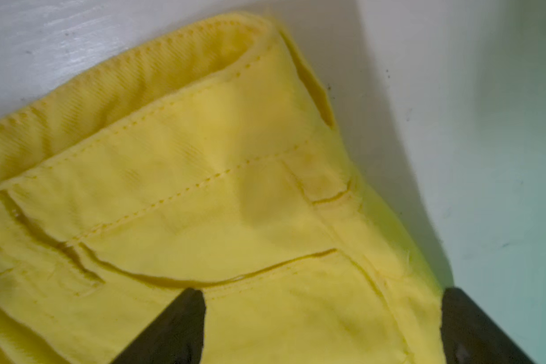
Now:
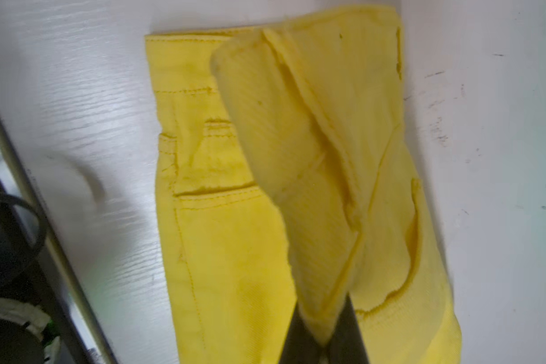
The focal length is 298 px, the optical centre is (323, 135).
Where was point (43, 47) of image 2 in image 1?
out of view
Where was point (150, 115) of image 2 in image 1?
out of view
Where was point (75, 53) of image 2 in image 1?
out of view
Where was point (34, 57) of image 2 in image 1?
out of view
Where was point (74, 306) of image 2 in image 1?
out of view
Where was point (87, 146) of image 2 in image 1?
out of view
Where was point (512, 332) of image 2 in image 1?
out of view
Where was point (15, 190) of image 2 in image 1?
out of view
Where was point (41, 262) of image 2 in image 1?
out of view
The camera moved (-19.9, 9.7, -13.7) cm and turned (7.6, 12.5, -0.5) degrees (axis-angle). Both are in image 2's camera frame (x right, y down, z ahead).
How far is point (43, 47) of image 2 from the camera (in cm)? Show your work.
Same point in image 1: out of view, so can't triangulate
Depth by eye ~ 17.1 cm
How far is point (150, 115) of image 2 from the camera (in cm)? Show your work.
Same point in image 1: out of view, so can't triangulate
Depth by eye ~ 19.4 cm
